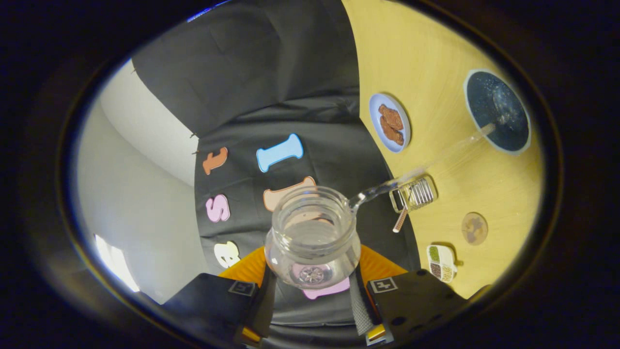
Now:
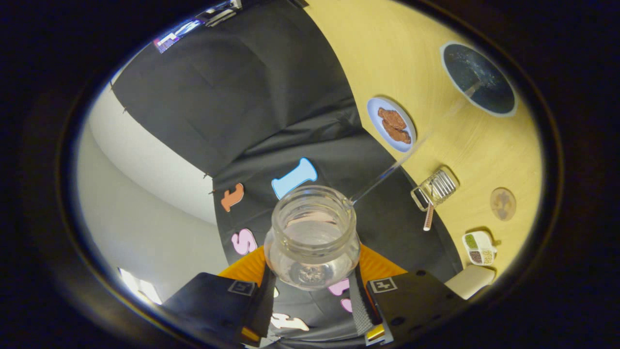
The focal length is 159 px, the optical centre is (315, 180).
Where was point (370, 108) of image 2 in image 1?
[372, 102]
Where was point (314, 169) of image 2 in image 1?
[301, 147]
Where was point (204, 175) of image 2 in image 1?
[191, 135]
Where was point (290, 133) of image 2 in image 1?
[286, 107]
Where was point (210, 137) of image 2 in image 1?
[207, 100]
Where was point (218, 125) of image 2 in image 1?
[217, 89]
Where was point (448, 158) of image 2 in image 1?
[434, 169]
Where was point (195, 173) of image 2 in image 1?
[183, 132]
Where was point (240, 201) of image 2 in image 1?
[222, 165]
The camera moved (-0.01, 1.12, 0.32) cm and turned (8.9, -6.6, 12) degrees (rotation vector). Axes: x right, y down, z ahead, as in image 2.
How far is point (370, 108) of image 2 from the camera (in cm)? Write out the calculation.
In image 1: (372, 102)
Lens distortion: too large to triangulate
Depth ≈ 42.0 cm
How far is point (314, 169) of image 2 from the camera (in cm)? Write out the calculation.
In image 1: (301, 147)
Lens distortion: small
Corrected for the turn = (301, 147) rotated by (-8.9, 6.6, -12) degrees = (315, 174)
Shift in y = 174 − 169 = 5 px, too small to triangulate
Depth ≈ 86.9 cm
